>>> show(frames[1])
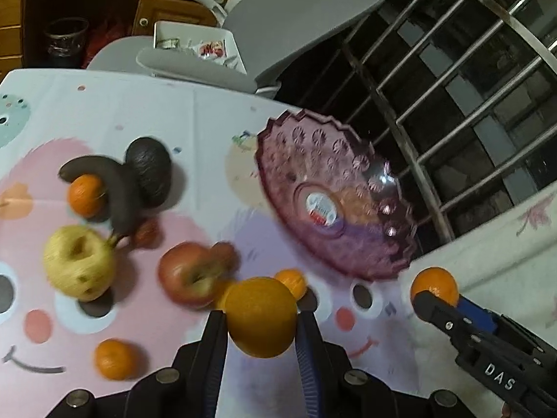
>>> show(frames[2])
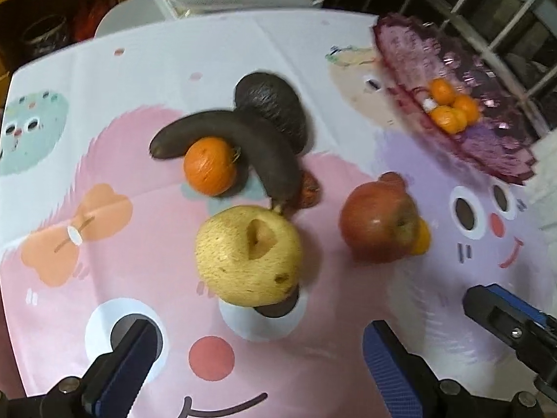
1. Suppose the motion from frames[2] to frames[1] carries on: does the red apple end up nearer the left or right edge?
left
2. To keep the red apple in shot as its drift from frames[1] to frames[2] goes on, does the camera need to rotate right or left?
right
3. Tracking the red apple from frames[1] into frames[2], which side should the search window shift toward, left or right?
right
